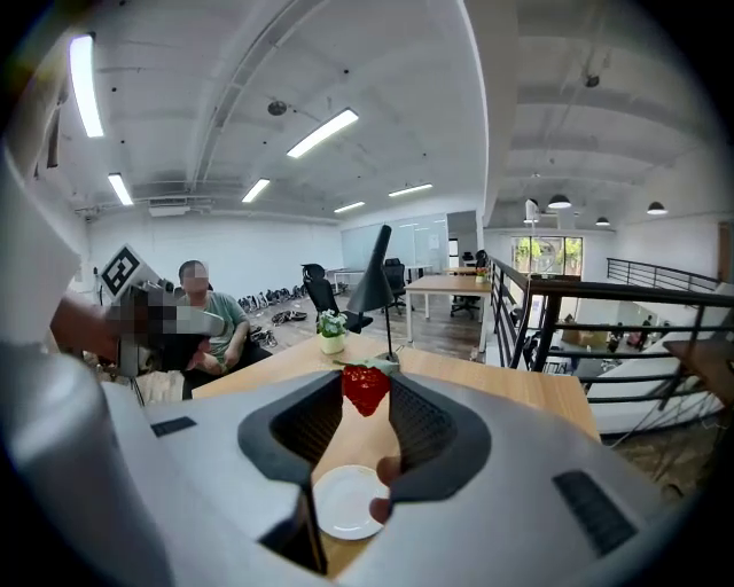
Give a pixel on the red strawberry, and its distance along the optical axis in meters. Don't guess: give null if it isn't shown.
(366,391), 0.11 meters
Give me the depth of the wooden table at pixel (505,388). Answer in meters. Don't guess: give null if it isn't shown.
0.42
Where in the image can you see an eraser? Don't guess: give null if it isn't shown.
null
